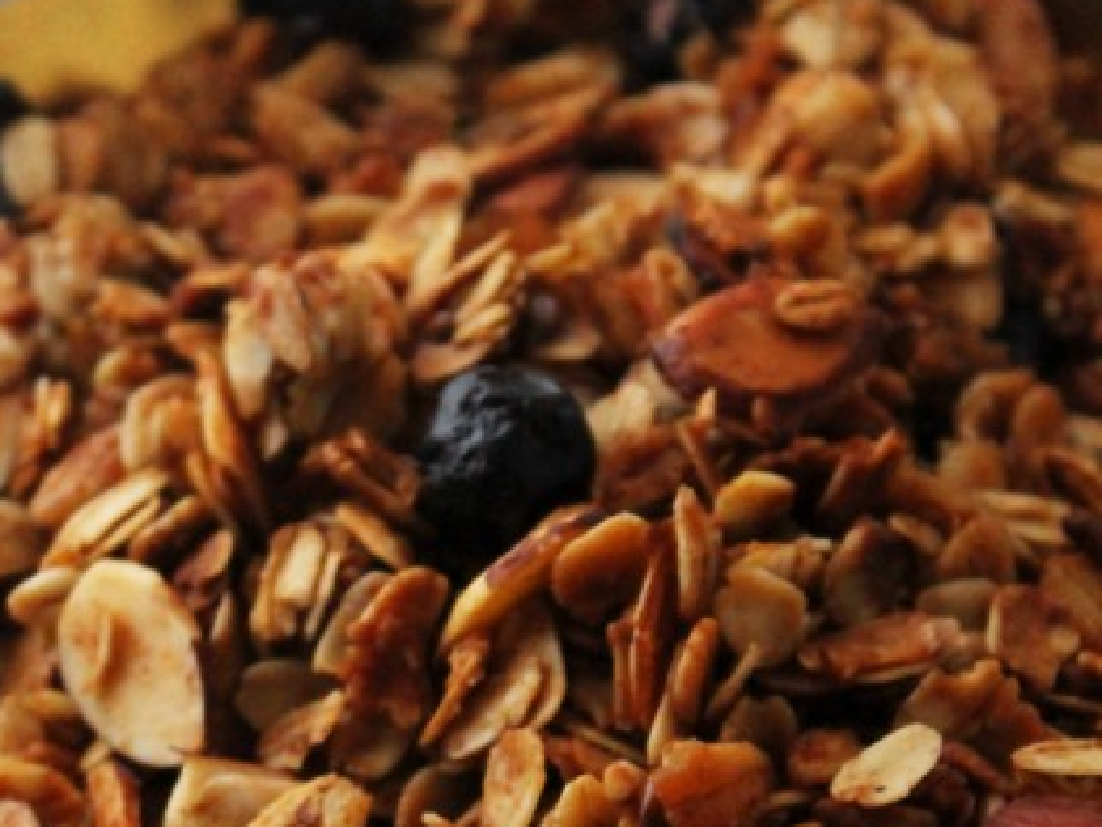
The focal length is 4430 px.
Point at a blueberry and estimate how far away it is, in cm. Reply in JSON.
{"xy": [501, 456], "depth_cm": 32.6}
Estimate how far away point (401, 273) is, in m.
0.347
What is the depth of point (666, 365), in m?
0.335
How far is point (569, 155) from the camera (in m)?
0.365
